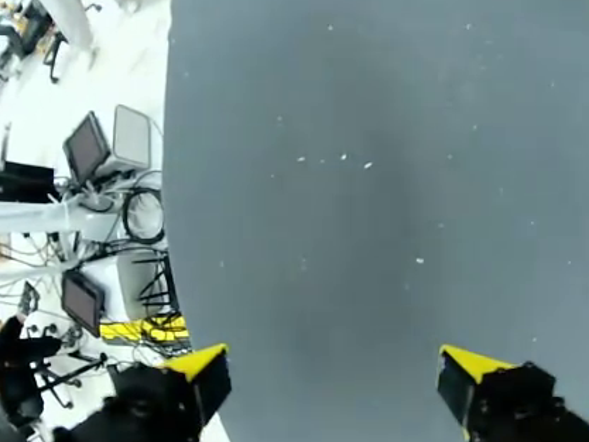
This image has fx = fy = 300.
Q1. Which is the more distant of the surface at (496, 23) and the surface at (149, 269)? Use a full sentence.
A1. Between the surface at (496, 23) and the surface at (149, 269), the one lying at greater depth is the surface at (149, 269).

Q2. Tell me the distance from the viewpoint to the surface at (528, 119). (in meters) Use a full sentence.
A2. The surface at (528, 119) lies at roughly 0.220 m from the camera.

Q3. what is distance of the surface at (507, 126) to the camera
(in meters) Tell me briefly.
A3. The depth of the surface at (507, 126) is 0.226 m.

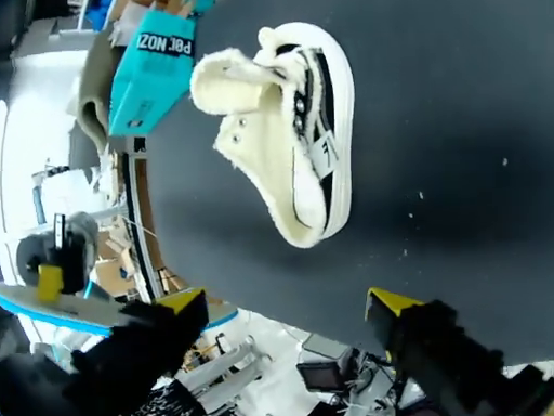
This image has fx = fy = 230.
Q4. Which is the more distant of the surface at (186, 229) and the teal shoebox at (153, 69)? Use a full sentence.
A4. Between the surface at (186, 229) and the teal shoebox at (153, 69), the one lying at greater depth is the surface at (186, 229).

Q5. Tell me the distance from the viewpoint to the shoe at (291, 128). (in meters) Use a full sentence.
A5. The shoe at (291, 128) lies at roughly 0.158 m from the camera.

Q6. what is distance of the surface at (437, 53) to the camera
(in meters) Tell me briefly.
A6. The depth of the surface at (437, 53) is 0.144 m.

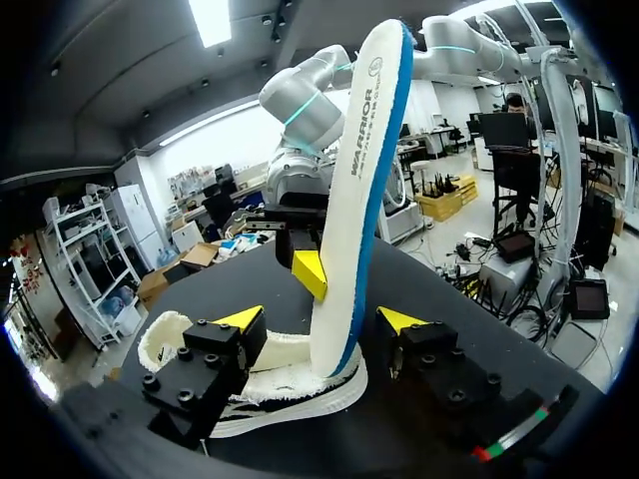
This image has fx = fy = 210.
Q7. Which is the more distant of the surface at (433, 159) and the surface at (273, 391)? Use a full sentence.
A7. Between the surface at (433, 159) and the surface at (273, 391), the one lying at greater depth is the surface at (433, 159).

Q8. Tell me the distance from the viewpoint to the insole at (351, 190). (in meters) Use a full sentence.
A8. The insole at (351, 190) lies at roughly 0.110 m from the camera.

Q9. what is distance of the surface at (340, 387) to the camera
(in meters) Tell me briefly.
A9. The depth of the surface at (340, 387) is 0.152 m.

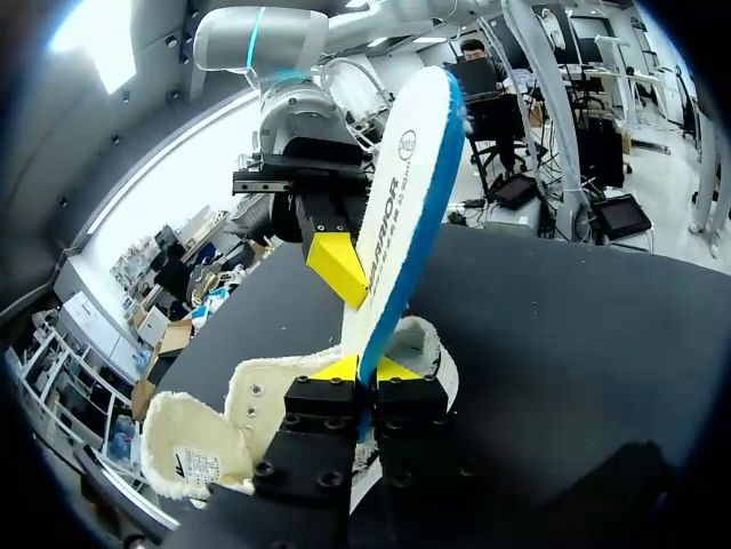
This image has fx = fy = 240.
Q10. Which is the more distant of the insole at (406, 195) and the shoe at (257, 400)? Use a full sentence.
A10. Between the insole at (406, 195) and the shoe at (257, 400), the one lying at greater depth is the shoe.

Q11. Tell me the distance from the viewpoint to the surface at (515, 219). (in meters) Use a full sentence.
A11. The surface at (515, 219) lies at roughly 0.876 m from the camera.

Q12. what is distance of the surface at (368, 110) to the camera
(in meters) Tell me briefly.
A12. The depth of the surface at (368, 110) is 5.231 m.

